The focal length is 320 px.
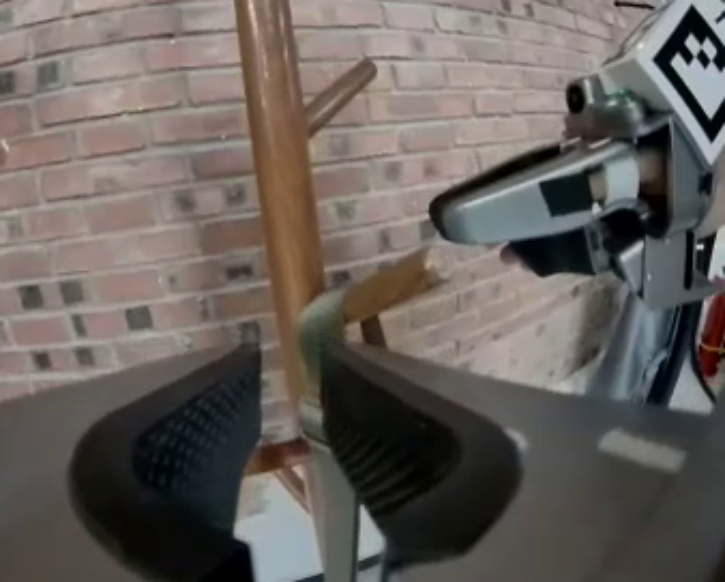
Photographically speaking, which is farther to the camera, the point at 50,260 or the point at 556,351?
the point at 556,351

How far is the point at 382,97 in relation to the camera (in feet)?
1.62

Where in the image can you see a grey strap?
(335, 548)

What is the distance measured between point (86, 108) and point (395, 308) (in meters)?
0.64

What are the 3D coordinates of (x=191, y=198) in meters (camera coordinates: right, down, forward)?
(-0.255, -0.129, 0.426)

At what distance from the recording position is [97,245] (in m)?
0.39

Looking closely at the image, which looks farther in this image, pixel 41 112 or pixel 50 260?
pixel 50 260

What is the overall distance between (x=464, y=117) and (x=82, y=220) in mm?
711

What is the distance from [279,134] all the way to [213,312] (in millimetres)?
426

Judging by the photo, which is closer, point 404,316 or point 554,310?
point 404,316

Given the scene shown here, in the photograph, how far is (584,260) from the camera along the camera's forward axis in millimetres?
195

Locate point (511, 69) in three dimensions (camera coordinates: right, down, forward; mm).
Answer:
(358, -460, 595)

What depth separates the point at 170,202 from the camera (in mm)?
414

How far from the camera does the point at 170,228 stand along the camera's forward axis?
0.43 meters

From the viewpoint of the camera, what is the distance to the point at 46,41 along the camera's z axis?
235 millimetres

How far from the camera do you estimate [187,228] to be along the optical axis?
439 mm

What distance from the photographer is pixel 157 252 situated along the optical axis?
0.43m

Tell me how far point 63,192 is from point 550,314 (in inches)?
44.45
